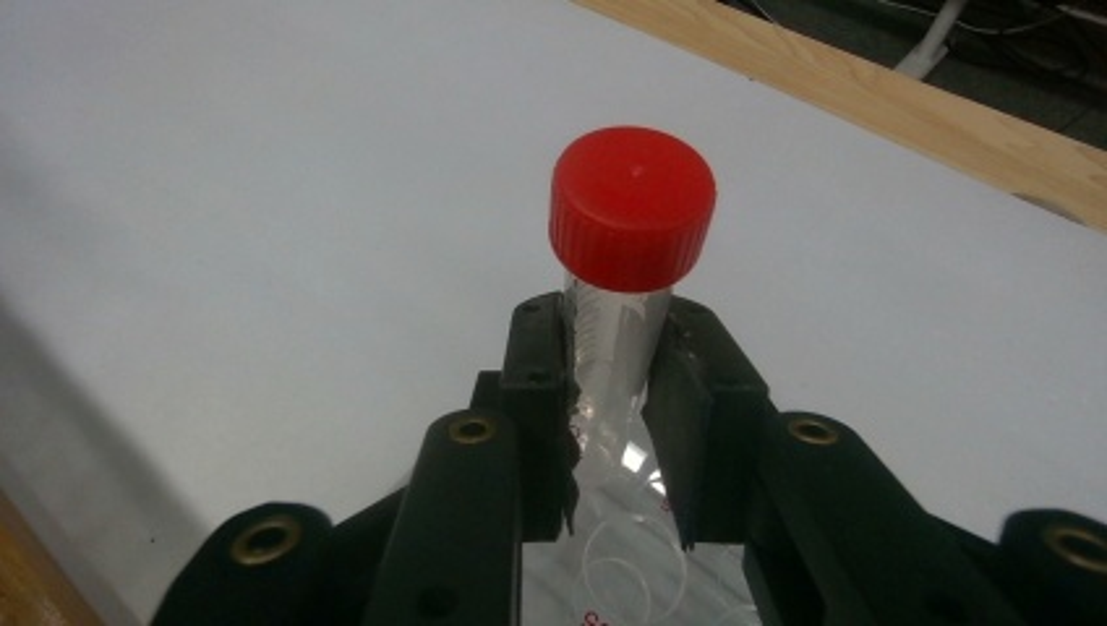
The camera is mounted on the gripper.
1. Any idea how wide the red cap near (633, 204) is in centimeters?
1.6
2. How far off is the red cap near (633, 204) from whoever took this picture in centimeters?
5.5
